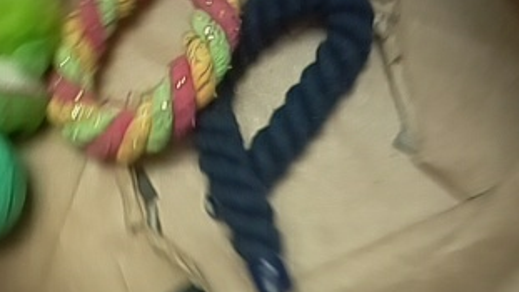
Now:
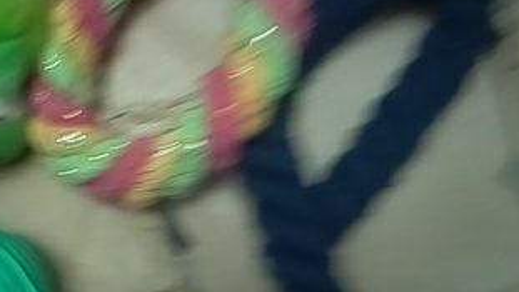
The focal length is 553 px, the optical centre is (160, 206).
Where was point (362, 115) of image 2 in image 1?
[280, 101]
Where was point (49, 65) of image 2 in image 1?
[62, 62]
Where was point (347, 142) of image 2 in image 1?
[270, 120]
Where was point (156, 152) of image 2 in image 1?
[136, 117]
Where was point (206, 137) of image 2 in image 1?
[169, 102]
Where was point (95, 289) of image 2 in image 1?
[88, 230]
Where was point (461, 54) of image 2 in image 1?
[351, 53]
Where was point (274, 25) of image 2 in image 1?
[216, 27]
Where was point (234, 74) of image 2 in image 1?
[189, 57]
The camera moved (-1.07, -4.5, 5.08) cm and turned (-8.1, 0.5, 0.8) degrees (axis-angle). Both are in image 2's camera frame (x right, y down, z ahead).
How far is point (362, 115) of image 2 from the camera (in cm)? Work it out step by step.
In image 1: (280, 101)
Lens distortion: small
Corrected for the turn = (280, 101) rotated by (8.1, -0.5, -0.8) degrees = (277, 16)
Parallax in y = 16 - 115 = -99 px
Pixels from centre = 16 - 206 = -190 px
Depth = (focal length × move down - pixels from centre × move ahead) / parallax = (553 × (-4.5) - (-190) × 5.08) / (-99) = (-2488.5 - (-965.2)) / (-99) = -1523.3 / (-99) = 15.4 cm
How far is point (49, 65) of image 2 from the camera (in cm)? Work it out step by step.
In image 1: (62, 62)
Lens distortion: small
Corrected for the turn = (62, 62) rotated by (8.1, -0.5, -0.8) degrees = (49, -24)
Parallax in y = -24 - 65 = -89 px
Pixels from centre = -24 - 206 = -230 px
Depth = (focal length × move down - pixels from centre × move ahead) / parallax = (553 × (-4.5) - (-230) × 5.08) / (-89) = (-2488.5 - (-1168.4)) / (-89) = -1320.1 / (-89) = 14.8 cm
